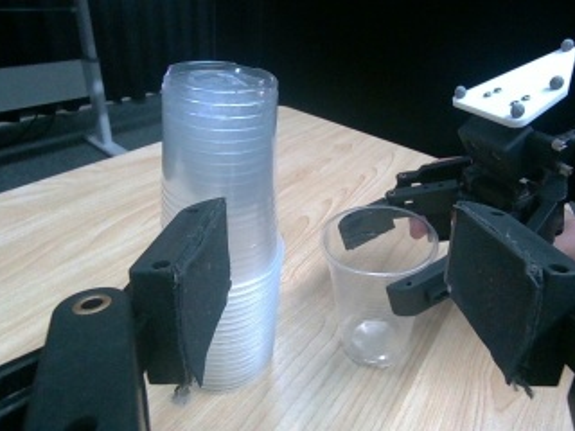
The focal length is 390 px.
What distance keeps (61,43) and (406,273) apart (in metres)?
1.878

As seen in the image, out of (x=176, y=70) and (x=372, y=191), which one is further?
(x=372, y=191)

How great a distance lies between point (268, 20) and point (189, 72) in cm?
132.5

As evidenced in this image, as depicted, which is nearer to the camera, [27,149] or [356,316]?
[356,316]

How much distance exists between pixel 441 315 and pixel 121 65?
2.341m

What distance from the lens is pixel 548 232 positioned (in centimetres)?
21.5

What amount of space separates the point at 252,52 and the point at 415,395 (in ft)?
4.716

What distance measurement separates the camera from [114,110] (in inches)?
87.14

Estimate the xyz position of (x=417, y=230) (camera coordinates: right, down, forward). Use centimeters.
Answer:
(8.5, 1.0, 25.0)

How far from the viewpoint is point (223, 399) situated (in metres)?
0.241

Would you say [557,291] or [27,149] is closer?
[557,291]

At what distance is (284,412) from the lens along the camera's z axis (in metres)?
0.237

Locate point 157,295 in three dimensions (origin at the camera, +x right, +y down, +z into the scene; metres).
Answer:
(-0.024, 0.015, 0.072)

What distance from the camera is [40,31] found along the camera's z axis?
1.551 meters

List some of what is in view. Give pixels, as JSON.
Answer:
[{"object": "single clear cup", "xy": [376, 277]}]

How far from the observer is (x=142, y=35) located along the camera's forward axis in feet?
7.242

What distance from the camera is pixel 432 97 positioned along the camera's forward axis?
0.964 metres

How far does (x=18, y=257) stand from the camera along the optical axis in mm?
331
